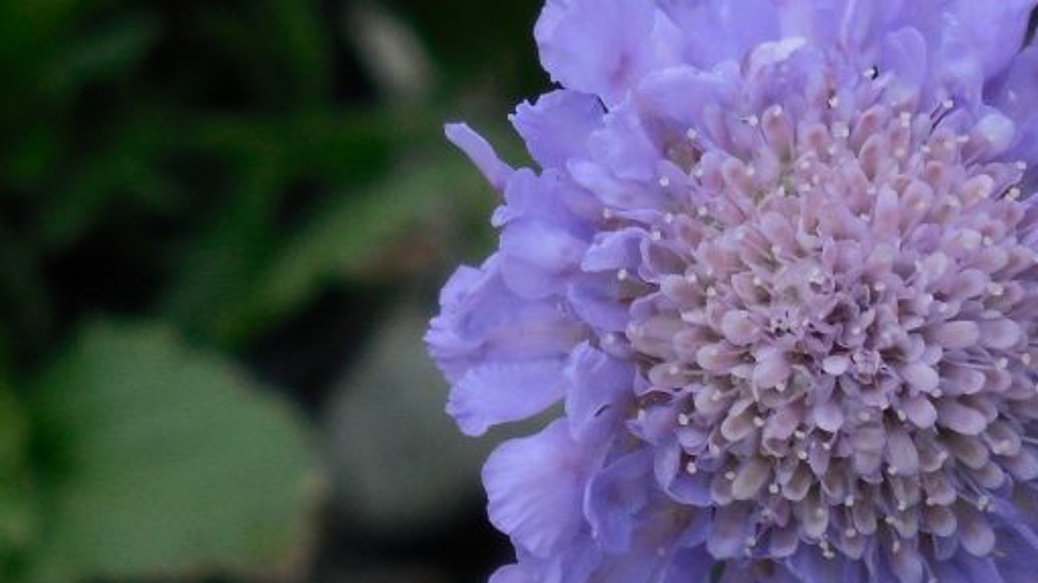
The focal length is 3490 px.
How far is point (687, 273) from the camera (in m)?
0.194
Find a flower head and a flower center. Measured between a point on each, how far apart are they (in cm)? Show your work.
Flower head: at (844, 332), depth ≈ 19.5 cm
Flower center: at (854, 326), depth ≈ 19.5 cm
Offset across the image ≈ 0.1 cm
Depth offset = 19.5 - 19.5 = 0.0 cm
Straight-line distance = sqrt(offset across the image^2 + depth offset^2) = sqrt(0.1^2 + 0.0^2) = 0.1 cm
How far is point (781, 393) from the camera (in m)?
0.195
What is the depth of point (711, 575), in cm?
20.0
